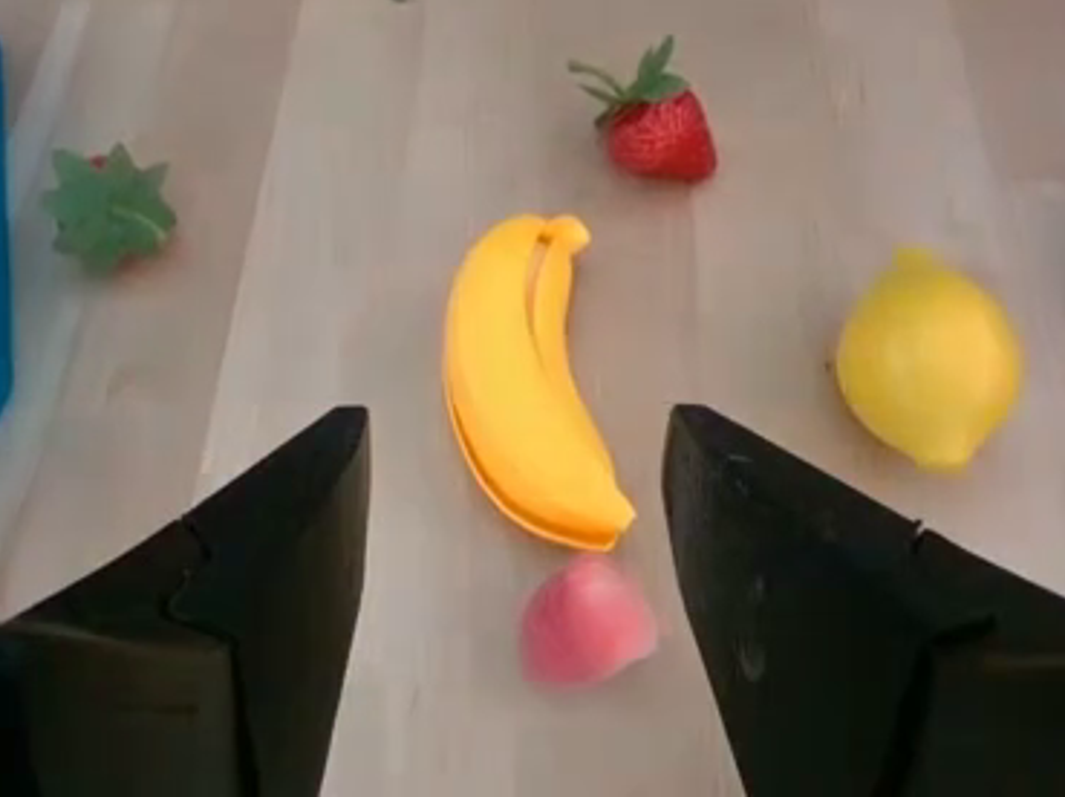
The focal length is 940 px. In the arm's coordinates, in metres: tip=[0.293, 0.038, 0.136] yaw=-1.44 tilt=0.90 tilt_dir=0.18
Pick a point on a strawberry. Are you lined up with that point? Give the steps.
Strawberry: at (650, 122)
Where the gripper would land, going straight down: (521, 658)
Error right in the image: about 0.046 m
Error up in the image: about 0.149 m
Image right, in the arm's axes = (cos(yaw), sin(yaw)) = (cos(-1.44), sin(-1.44)) = (0.130, -0.991)
Image up, in the arm's axes = (-sin(yaw), cos(yaw)) = (0.991, 0.130)
Move = error right * image right + error up * image up = 0.046 * (0.130, -0.991) + 0.149 * (0.991, 0.130) = (0.154, -0.026) m
Goal = tip + move = (0.293, 0.038) + (0.154, -0.026) = (0.447, 0.012) m
Distance to move = sqrt(0.154^2 + (-0.026)^2) = 0.156 m
Lined up (within 0.02 m)? 0.156 >= 0.02, so no
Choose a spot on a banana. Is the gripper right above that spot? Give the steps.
Banana: at (535, 451)
Where the gripper would land, going straight down: (521, 658)
Error right in the image: about 0.006 m
Error up in the image: about 0.045 m
Image right, in the arm's axes = (cos(yaw), sin(yaw)) = (cos(-1.44), sin(-1.44)) = (0.130, -0.991)
Image up, in the arm's axes = (-sin(yaw), cos(yaw)) = (0.991, 0.130)
Move = error right * image right + error up * image up = 0.006 * (0.130, -0.991) + 0.045 * (0.991, 0.130) = (0.045, 0.000) m
Goal = tip + move = (0.293, 0.038) + (0.045, 0.000) = (0.338, 0.038) m
Distance to move = sqrt(0.045^2 + 0.000^2) = 0.045 m
Lined up (within 0.02 m)? 0.045 >= 0.02, so no
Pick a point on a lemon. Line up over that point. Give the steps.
Lemon: at (927, 359)
Where the gripper would land, going straight down: (521, 658)
Error right in the image: about 0.102 m
Error up in the image: about 0.062 m
Image right, in the arm's axes = (cos(yaw), sin(yaw)) = (cos(-1.44), sin(-1.44)) = (0.130, -0.991)
Image up, in the arm's axes = (-sin(yaw), cos(yaw)) = (0.991, 0.130)
Move = error right * image right + error up * image up = 0.102 * (0.130, -0.991) + 0.062 * (0.991, 0.130) = (0.075, -0.093) m
Goal = tip + move = (0.293, 0.038) + (0.075, -0.093) = (0.368, -0.055) m
Distance to move = sqrt(0.075^2 + (-0.093)^2) = 0.119 m
Lined up before the move (within 0.02 m)? 0.119 >= 0.02, so no
